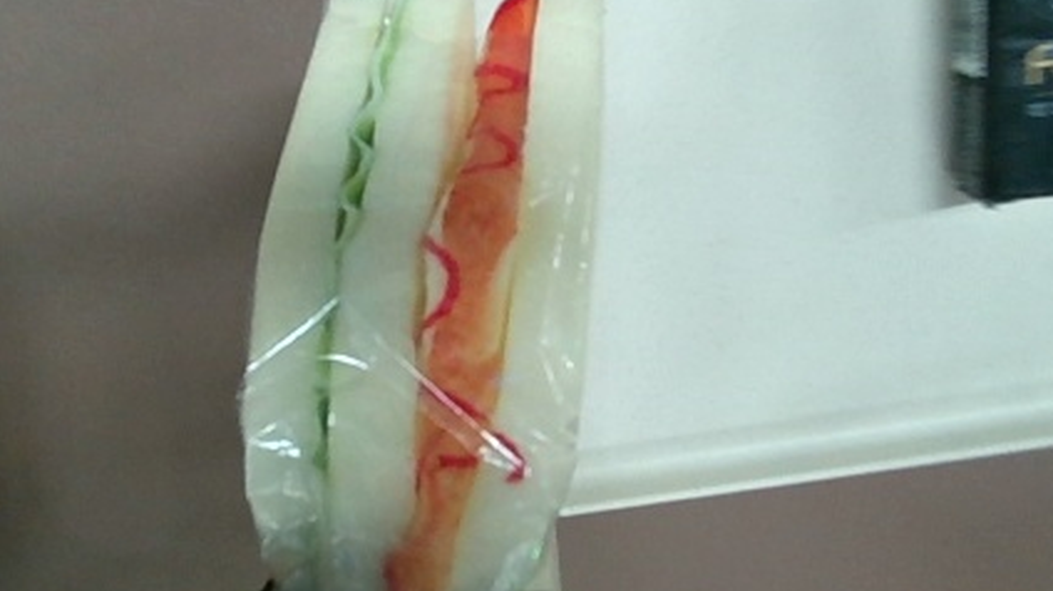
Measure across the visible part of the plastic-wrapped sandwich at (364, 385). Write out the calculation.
Real size ≈ 4.2 cm
Edges: (248, 377), (577, 402)
Apparent size = sqrt((577 - 248)^2 + (402 - 377)^2) = 330 px
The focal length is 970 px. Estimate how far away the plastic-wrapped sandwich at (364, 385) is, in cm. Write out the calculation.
Distance = focal length * real size / apparent size = 970 * 4.2 / 330 = 12.3 cm
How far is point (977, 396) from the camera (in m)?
0.331
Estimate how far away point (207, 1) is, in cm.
29.1
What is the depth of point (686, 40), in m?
0.294
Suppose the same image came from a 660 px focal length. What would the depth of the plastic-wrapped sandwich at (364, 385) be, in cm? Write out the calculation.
Distance = focal length * real size / apparent size = 660 * 4.2 / 330 = 8.4 cm
